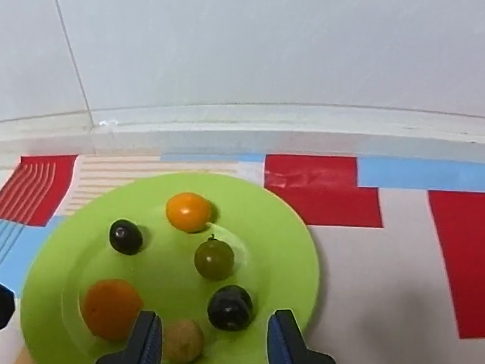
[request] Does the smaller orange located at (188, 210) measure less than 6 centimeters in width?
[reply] yes
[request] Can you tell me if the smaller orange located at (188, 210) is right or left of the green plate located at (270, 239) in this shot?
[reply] left
